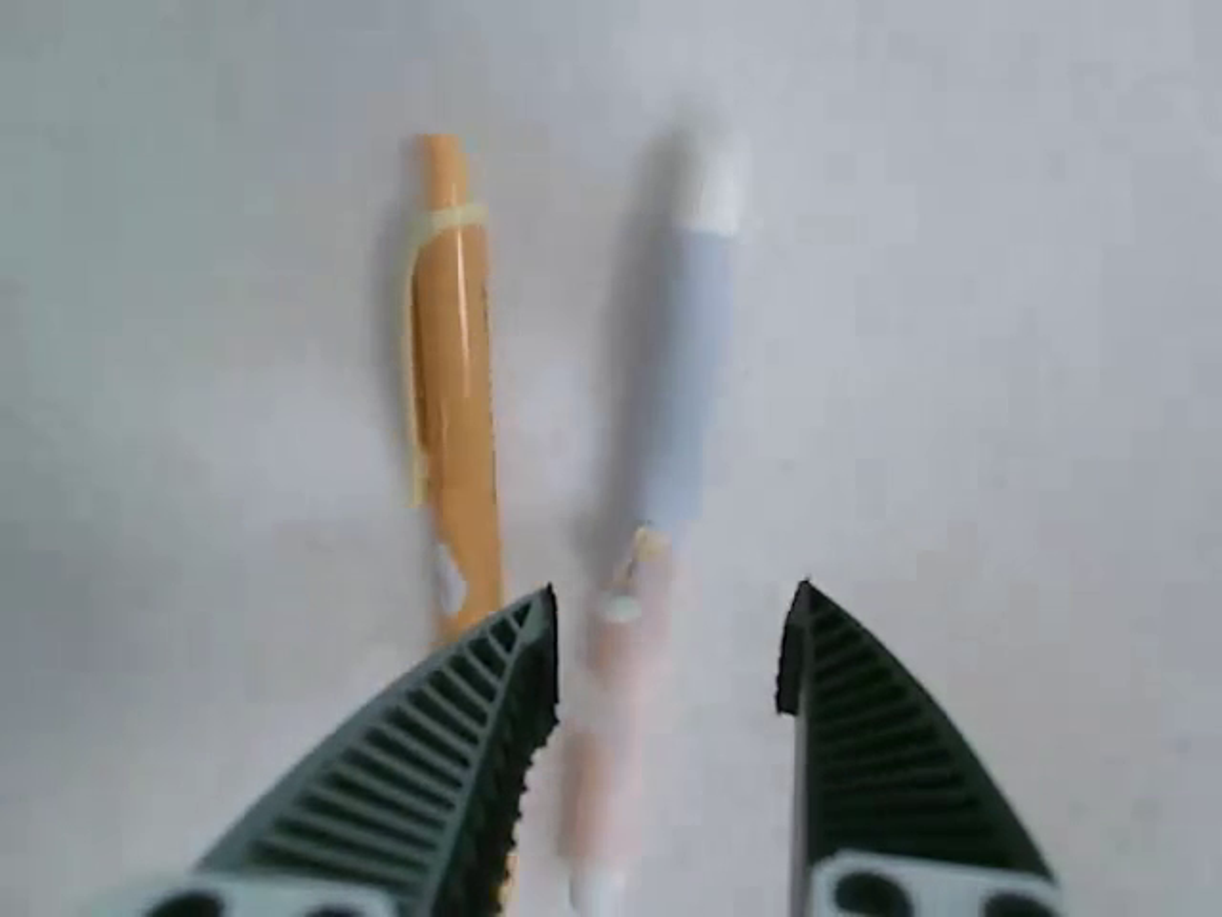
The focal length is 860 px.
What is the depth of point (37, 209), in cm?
14.1
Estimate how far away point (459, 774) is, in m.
0.09
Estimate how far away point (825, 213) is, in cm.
15.0
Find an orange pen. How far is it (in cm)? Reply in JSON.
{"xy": [455, 383], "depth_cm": 14.6}
